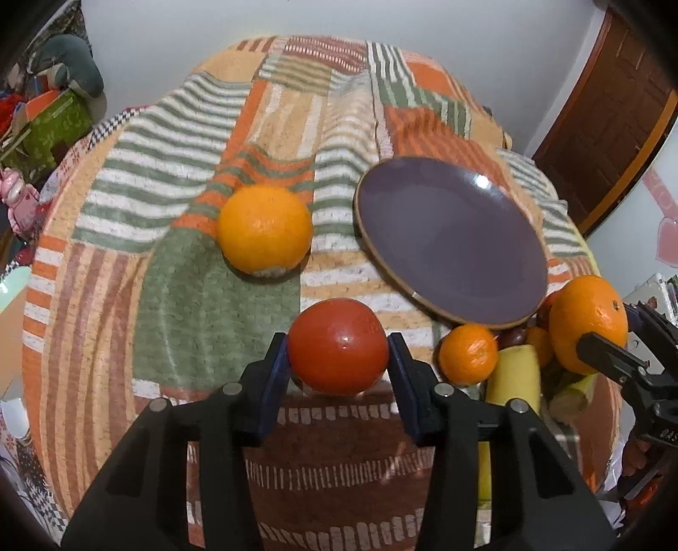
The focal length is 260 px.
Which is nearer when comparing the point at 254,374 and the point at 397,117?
the point at 254,374

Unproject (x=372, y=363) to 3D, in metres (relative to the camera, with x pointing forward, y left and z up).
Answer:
(0.096, -0.013, -0.035)

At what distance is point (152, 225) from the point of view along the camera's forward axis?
0.175m

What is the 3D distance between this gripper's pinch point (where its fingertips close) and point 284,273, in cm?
5.7

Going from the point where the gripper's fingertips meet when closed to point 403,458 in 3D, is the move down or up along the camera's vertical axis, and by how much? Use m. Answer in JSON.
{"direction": "down", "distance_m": 0.062}

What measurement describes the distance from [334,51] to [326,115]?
0.258 metres

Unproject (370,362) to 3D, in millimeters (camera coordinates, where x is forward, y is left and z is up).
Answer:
(96, -12, -34)

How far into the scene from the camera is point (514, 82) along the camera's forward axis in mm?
1076

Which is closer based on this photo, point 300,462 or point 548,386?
point 300,462

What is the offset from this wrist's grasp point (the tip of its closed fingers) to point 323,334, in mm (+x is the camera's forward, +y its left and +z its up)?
(-35, 6, 12)

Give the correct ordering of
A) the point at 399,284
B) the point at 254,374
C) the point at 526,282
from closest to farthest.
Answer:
the point at 254,374
the point at 399,284
the point at 526,282

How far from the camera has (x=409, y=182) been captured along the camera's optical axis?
0.762ft

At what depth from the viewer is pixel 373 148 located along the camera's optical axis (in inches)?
10.52

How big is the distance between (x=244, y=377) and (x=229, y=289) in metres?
0.080

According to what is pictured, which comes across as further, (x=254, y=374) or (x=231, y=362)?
(x=231, y=362)

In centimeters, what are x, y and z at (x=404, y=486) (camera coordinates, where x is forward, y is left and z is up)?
(9.8, -3.3, -10.9)

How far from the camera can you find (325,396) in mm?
128

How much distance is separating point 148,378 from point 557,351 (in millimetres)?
236

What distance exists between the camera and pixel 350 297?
165 millimetres

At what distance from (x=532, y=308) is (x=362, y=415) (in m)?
0.149

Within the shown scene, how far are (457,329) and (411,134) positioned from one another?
27.2 centimetres

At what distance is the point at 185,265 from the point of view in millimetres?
141

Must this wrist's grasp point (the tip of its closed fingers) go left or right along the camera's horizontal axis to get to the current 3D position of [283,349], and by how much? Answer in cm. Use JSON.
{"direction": "left", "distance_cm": 2.3}

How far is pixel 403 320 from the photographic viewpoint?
0.158m

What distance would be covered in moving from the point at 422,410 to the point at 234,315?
0.114 m

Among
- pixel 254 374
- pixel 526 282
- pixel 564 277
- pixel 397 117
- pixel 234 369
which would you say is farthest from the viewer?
pixel 397 117

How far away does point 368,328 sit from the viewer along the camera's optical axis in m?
0.101
